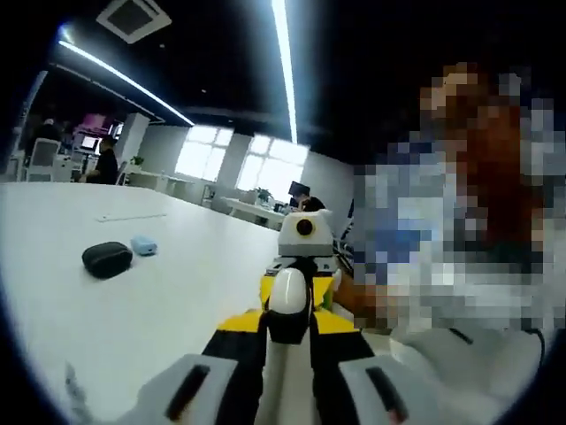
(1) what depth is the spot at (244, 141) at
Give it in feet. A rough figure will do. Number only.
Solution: 15
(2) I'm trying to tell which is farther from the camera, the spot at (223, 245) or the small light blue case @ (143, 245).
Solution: spot at (223, 245)
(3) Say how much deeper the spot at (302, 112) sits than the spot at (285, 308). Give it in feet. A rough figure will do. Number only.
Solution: 10
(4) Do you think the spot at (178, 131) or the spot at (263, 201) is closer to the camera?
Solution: spot at (263, 201)
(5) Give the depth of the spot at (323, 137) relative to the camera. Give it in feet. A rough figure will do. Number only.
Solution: 12
